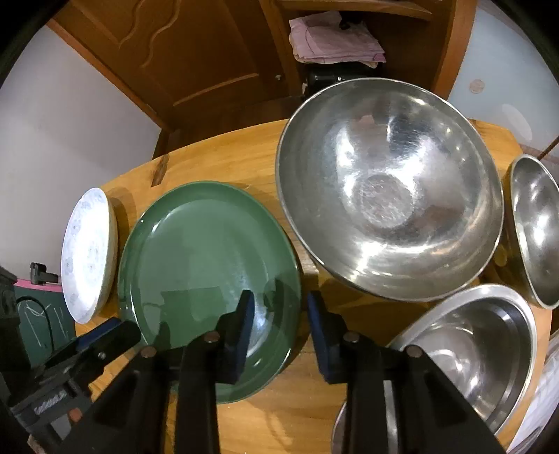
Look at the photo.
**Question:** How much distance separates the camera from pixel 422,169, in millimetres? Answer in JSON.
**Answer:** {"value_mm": 96}

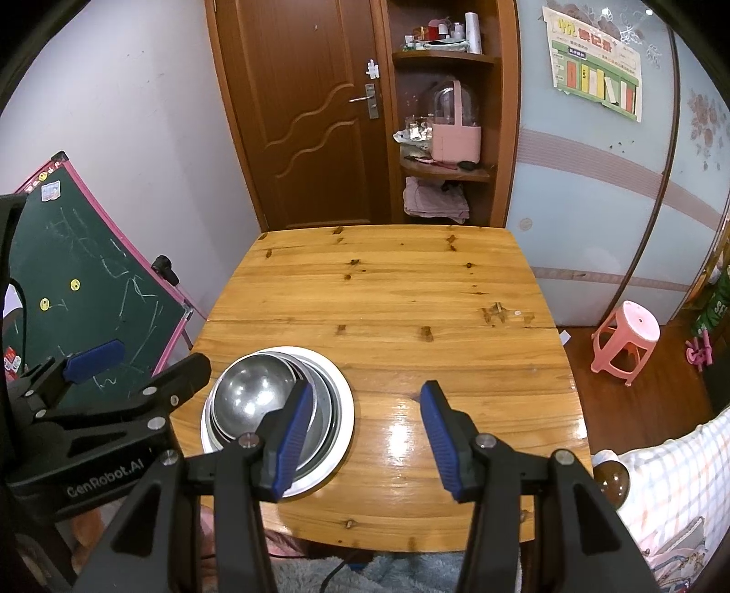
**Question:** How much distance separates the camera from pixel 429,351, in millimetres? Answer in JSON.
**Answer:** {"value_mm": 408}

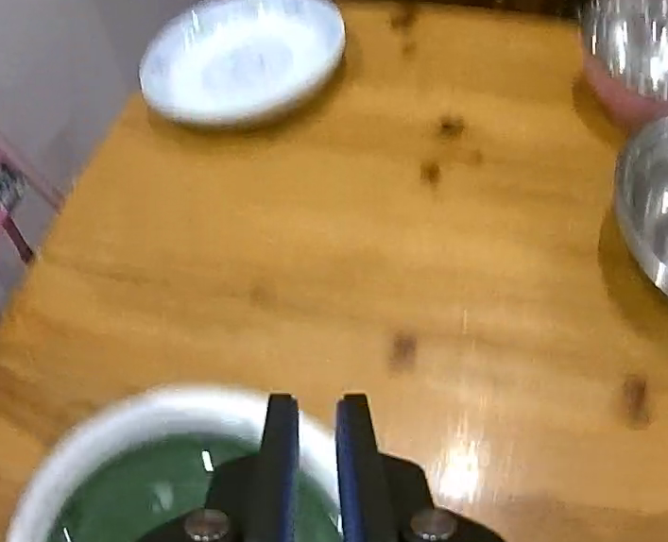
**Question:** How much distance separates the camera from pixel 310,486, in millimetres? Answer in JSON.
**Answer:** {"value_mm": 277}

